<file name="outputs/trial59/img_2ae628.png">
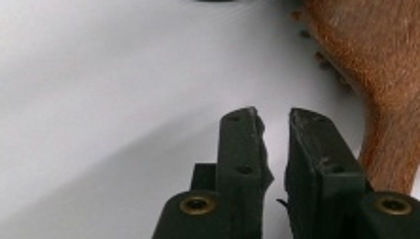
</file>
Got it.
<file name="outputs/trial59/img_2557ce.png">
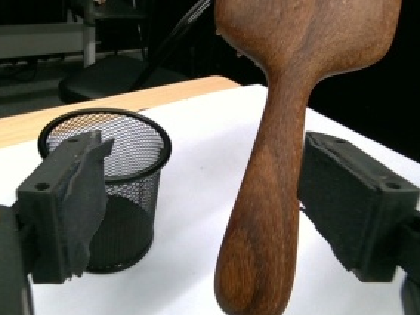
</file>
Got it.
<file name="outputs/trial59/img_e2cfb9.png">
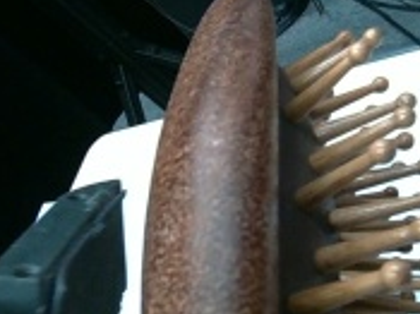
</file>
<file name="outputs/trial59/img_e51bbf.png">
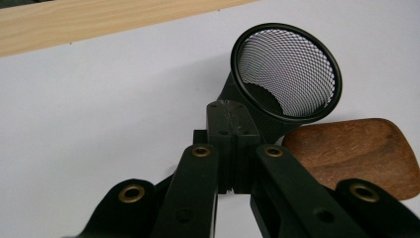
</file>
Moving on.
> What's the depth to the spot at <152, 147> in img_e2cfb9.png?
From the lens, the spot at <152, 147> in img_e2cfb9.png is about 20.3 inches away.
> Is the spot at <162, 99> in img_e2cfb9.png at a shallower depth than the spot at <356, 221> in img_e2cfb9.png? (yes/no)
no
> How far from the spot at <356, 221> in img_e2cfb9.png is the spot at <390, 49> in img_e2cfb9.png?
A string stretched from the spot at <390, 49> in img_e2cfb9.png to the spot at <356, 221> in img_e2cfb9.png would measure 52.0 inches.
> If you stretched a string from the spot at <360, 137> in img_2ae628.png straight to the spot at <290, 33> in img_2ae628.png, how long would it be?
The segment joining the spot at <360, 137> in img_2ae628.png and the spot at <290, 33> in img_2ae628.png has a length of 1.8 inches.
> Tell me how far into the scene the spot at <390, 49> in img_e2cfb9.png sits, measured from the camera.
The distance from the camera to the spot at <390, 49> in img_e2cfb9.png is 51.1 inches.
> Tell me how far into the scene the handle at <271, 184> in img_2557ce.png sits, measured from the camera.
The handle at <271, 184> in img_2557ce.png is at a depth of 5.1 inches.
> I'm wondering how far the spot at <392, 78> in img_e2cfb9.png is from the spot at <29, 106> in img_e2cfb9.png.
The Euclidean distance from the spot at <29, 106> in img_e2cfb9.png to the spot at <392, 78> in img_e2cfb9.png measures 48.7 inches.
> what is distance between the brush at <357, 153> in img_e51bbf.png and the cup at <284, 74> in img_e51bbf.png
The Euclidean distance from the brush at <357, 153> in img_e51bbf.png to the cup at <284, 74> in img_e51bbf.png measures 4.0 inches.
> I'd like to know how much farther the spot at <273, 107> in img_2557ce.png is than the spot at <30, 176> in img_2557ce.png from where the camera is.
The additional distance from the camera to the spot at <273, 107> in img_2557ce.png, beyond the spot at <30, 176> in img_2557ce.png, is 2.5 inches.
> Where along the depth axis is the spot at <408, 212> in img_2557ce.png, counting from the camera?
The spot at <408, 212> in img_2557ce.png is at a depth of 3.0 inches.
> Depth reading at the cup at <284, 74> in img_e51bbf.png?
The distance between the lens and the cup at <284, 74> in img_e51bbf.png is 8.6 inches.
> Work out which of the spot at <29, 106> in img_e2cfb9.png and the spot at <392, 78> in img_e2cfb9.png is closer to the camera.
Of the spot at <29, 106> in img_e2cfb9.png and the spot at <392, 78> in img_e2cfb9.png, the shallower in depth is the spot at <392, 78> in img_e2cfb9.png.
